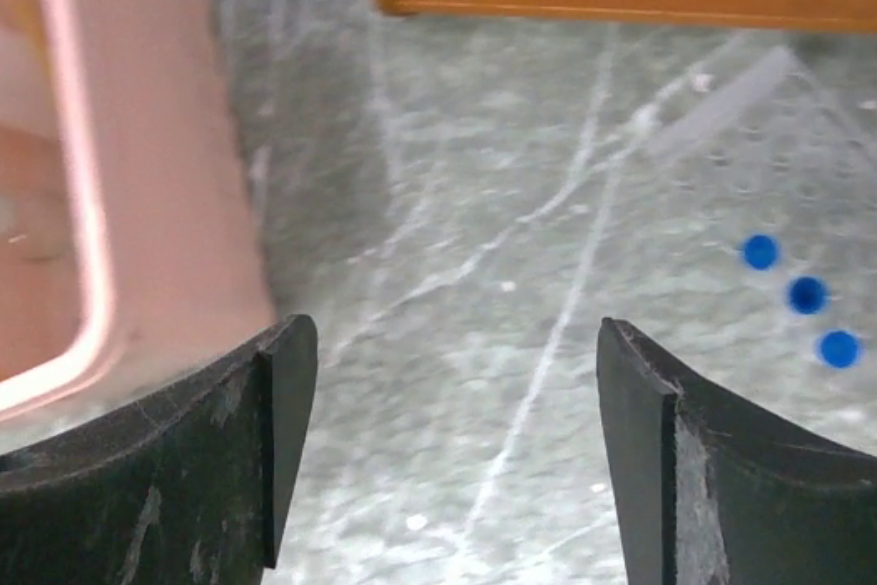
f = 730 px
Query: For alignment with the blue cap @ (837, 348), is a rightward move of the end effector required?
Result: Yes
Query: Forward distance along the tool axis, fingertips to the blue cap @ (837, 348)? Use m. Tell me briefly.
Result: 0.089 m more.
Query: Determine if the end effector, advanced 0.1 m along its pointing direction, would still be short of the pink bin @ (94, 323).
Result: No
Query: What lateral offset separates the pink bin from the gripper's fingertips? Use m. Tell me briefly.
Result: Probably 0.146 m to the left.
